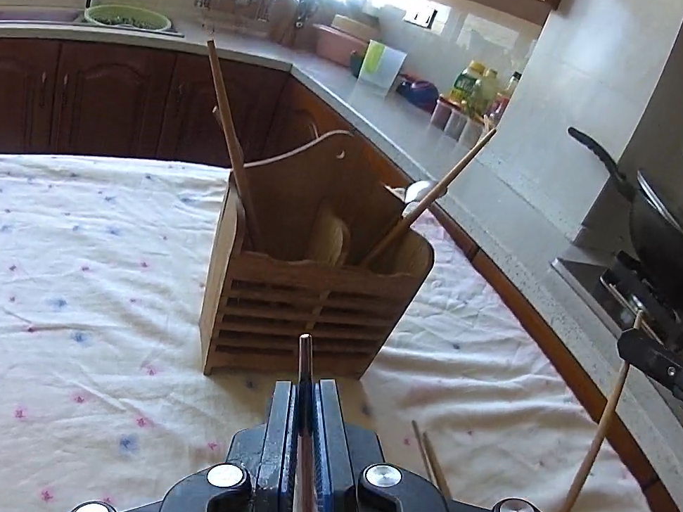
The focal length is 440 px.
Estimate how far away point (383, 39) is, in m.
1.71
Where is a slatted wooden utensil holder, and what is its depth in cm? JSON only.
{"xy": [264, 298], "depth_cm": 28.9}
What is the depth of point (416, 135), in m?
0.98
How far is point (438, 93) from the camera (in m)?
1.33
